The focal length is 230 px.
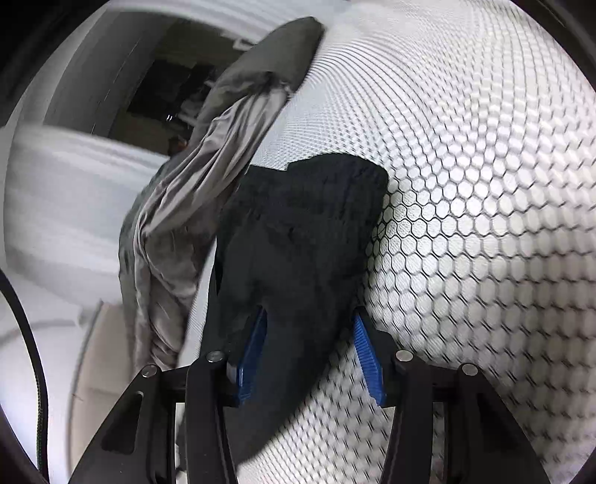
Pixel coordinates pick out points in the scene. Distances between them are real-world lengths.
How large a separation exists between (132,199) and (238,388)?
1.919m

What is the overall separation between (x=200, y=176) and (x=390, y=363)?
59.5 centimetres

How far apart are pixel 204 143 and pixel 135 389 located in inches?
25.42

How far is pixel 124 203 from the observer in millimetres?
1339

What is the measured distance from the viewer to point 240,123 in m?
0.521

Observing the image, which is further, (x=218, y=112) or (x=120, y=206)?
(x=120, y=206)

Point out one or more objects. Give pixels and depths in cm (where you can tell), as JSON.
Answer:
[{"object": "grey cloth", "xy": [209, 167], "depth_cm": 52.5}, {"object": "dark doorway", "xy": [157, 89]}, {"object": "black pants", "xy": [306, 230]}]

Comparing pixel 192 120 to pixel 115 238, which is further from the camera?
pixel 192 120

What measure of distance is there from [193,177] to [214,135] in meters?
0.142

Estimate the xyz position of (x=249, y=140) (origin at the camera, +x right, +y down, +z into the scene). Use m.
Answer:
(-0.148, -0.297, 0.532)

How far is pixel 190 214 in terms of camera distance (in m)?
0.561

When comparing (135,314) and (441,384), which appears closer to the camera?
(441,384)

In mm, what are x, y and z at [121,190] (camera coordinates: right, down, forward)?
(-1412, -491, 1279)

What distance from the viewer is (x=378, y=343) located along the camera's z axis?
82 mm

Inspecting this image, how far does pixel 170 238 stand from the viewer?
1.965 ft

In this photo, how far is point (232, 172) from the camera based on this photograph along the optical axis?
0.569 metres

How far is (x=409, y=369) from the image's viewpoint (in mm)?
62

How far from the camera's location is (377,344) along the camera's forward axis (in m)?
0.081
